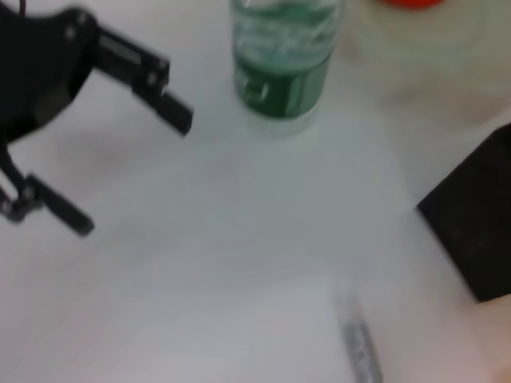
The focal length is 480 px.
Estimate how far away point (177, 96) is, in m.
0.352
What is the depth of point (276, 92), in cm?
27.8
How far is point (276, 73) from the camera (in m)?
0.262
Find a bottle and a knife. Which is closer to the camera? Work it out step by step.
Bottle: pixel (287, 64), depth ≈ 25.5 cm
Knife: pixel (362, 352), depth ≈ 28.2 cm
Depths: 25.5 < 28.2
Closer to the camera: bottle
